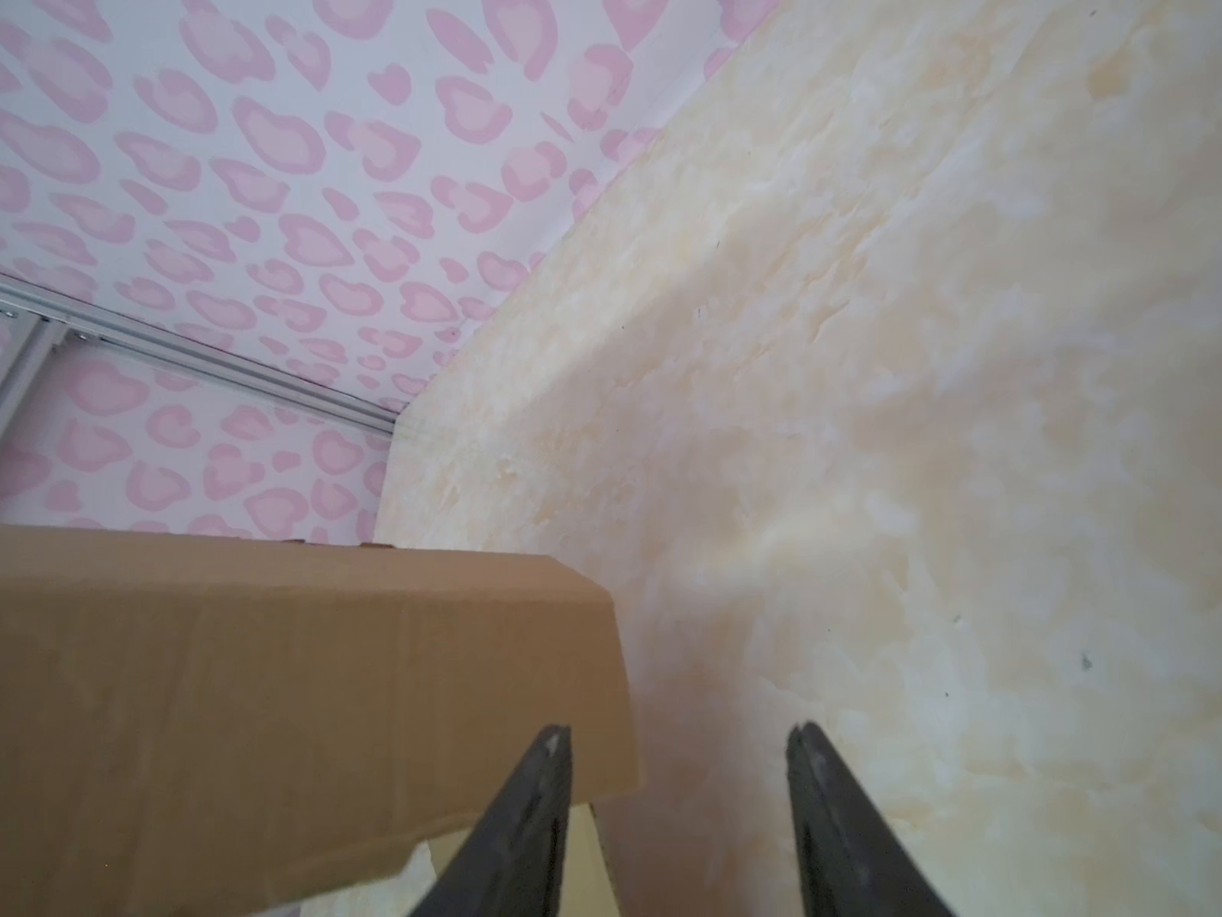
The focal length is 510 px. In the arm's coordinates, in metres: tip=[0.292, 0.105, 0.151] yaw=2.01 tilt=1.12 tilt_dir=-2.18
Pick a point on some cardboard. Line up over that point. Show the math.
Cardboard: at (228, 714)
Spot straight below the gripper: (951, 729)
Gap right in the image ≈ -0.103 m
Gap up in the image ≈ 0.007 m
Image right, in the arm's axes = (cos(yaw), sin(yaw)) = (cos(2.01), sin(2.01)) = (-0.425, 0.905)
Image up, in the arm's axes = (-sin(yaw), cos(yaw)) = (-0.905, -0.425)
Move = gap right × image right + gap up × image up = -0.103 × (-0.425, 0.905) + 0.007 × (-0.905, -0.425) = (0.037, -0.096) m
Target = tip + move = (0.292, 0.105) + (0.037, -0.096) = (0.329, 0.009) m
Length of the move = √(0.037² + (-0.096)²) = 0.103 m
Lined up before moving (within 0.02 m)? 0.103 ≥ 0.02, so no
